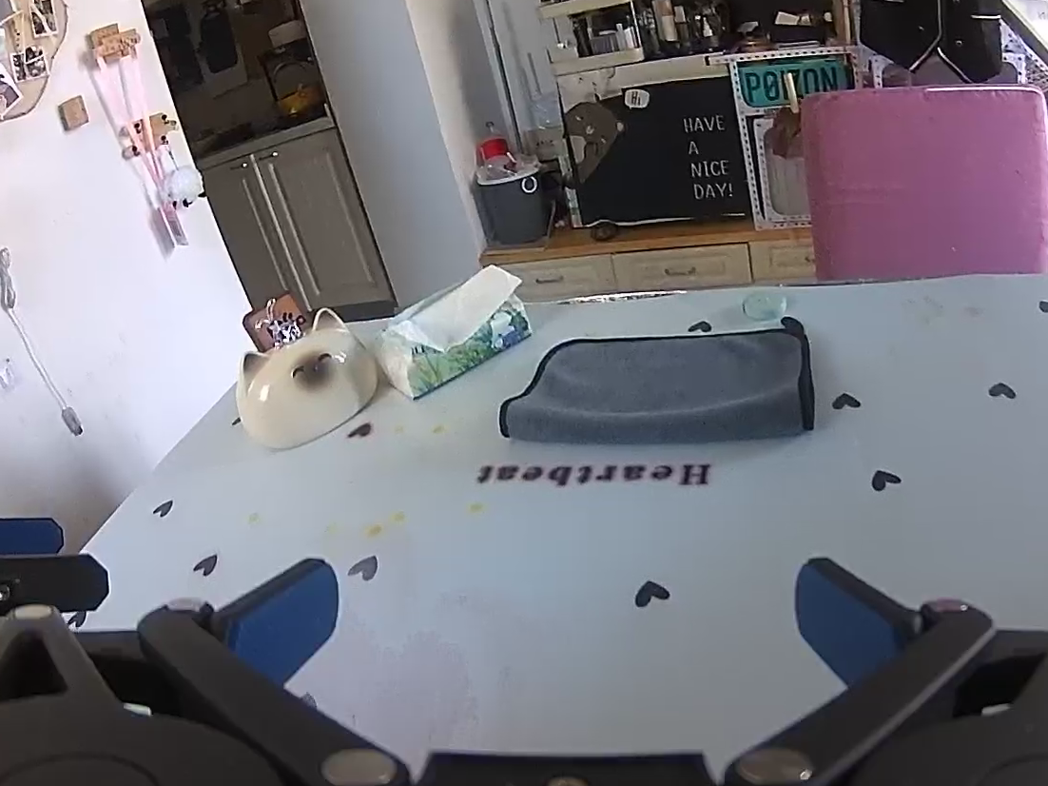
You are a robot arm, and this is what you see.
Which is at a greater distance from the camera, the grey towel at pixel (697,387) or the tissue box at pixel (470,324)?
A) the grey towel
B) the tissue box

B

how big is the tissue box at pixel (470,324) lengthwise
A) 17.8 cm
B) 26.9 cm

A

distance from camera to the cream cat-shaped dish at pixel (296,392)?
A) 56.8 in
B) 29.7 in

B

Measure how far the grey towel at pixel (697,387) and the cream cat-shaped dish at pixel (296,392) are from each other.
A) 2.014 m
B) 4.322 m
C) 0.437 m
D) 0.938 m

C

